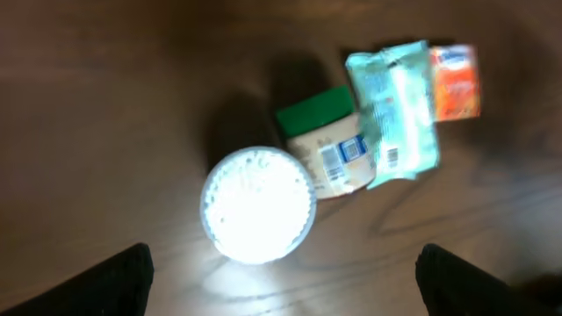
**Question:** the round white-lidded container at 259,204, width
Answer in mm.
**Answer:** about 76 mm

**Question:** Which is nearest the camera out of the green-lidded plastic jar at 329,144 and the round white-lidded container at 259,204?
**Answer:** the round white-lidded container

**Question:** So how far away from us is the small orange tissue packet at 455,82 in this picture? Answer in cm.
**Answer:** about 27.6 cm

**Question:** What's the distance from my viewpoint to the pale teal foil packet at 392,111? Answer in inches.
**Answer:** about 10.6 in

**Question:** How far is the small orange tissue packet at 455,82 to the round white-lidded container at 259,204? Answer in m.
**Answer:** about 0.229 m

